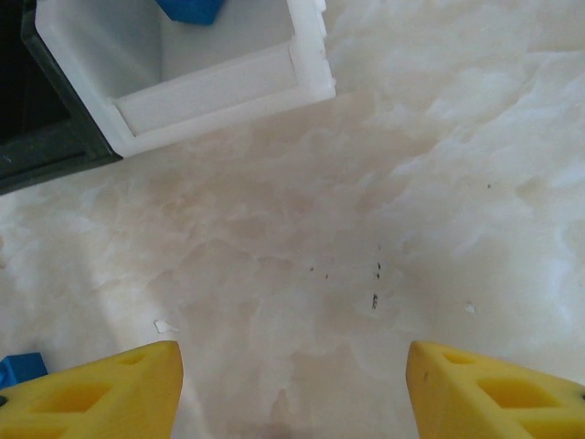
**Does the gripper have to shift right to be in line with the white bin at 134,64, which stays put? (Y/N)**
N

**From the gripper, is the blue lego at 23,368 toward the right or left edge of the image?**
left

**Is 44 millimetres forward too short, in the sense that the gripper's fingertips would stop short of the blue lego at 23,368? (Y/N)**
Y

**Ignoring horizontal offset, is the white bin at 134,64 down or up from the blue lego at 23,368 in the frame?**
up

